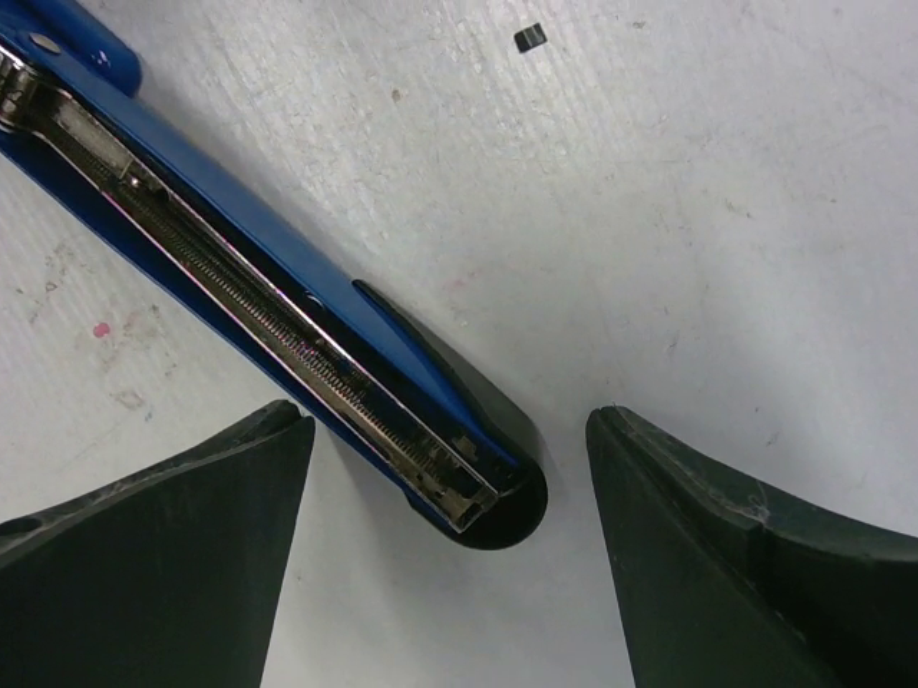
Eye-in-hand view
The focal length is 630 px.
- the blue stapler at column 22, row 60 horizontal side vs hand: Left.
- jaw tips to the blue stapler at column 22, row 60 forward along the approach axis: 0.045 meters.
